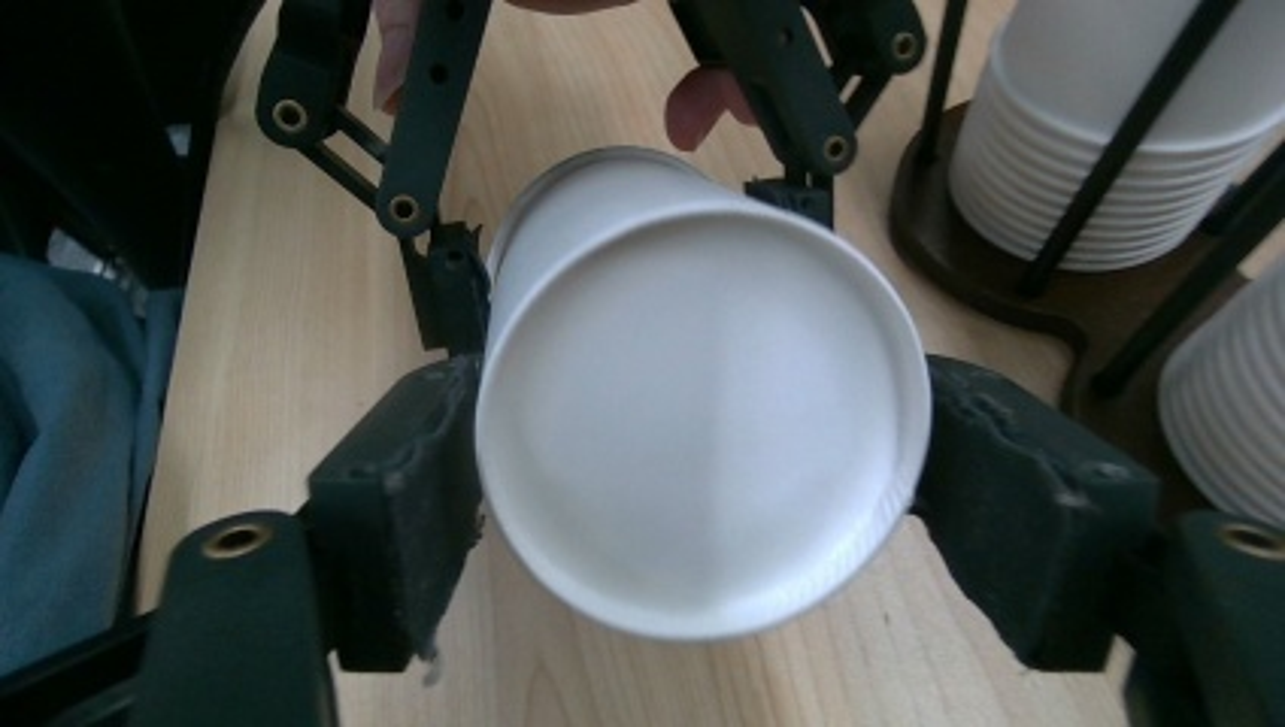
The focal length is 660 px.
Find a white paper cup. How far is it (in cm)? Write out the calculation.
Position in the image: (701, 401)
Edge pixels: (591, 612), (776, 211)
Apparent size = √((776 - 591)² + (612 - 211)²) = 442 px
Physical size ≈ 5.1 cm
Distance = focal length · physical size / apparent size = 660 · 5.1 / 442 = 7.6 cm
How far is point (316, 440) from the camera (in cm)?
22.8
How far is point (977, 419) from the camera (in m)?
0.079
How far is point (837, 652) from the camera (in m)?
0.173
